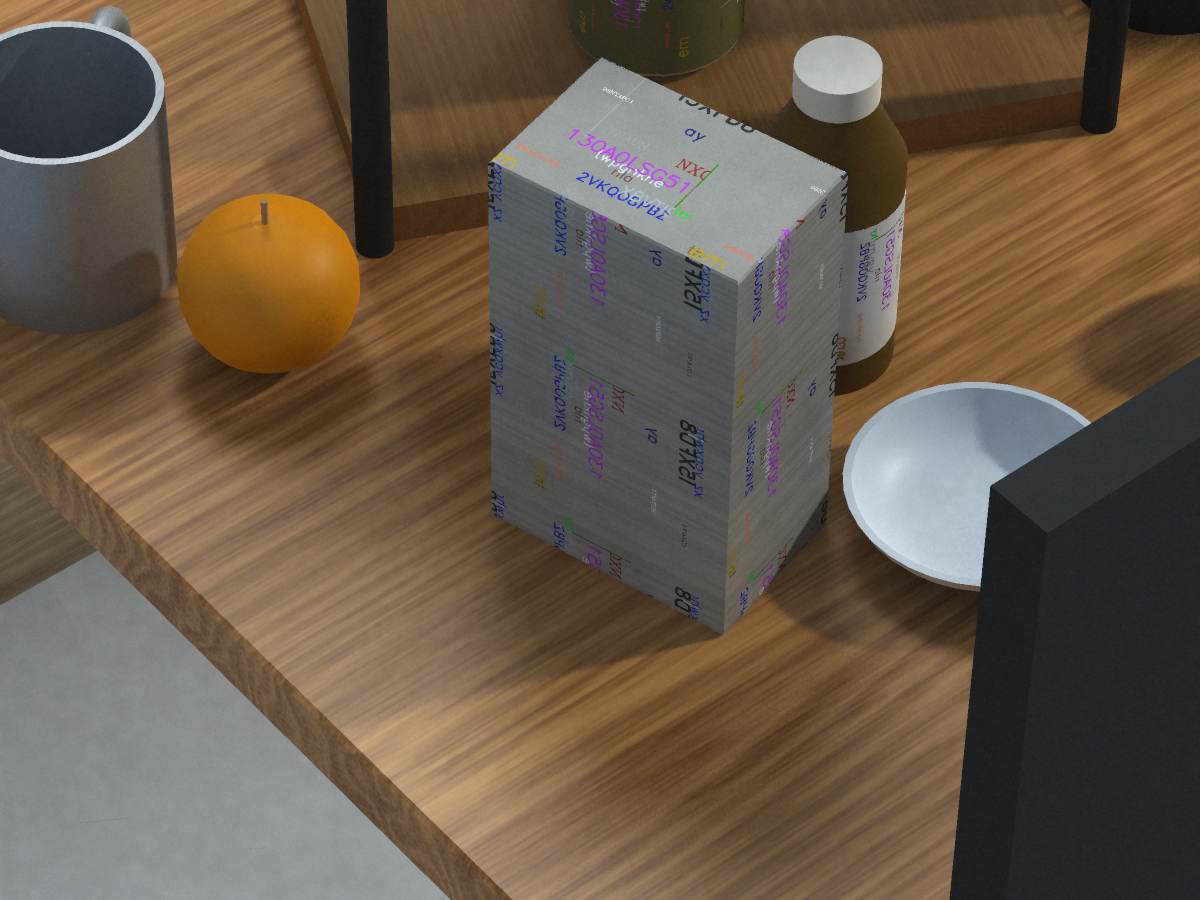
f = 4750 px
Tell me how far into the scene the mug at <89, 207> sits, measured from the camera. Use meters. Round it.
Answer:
1.7 metres.
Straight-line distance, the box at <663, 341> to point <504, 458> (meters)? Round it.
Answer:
0.1 metres.
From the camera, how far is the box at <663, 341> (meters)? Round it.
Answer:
1.5 metres.
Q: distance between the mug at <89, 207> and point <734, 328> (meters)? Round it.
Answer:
0.3 metres.
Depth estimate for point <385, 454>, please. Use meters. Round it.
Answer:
1.7 metres.
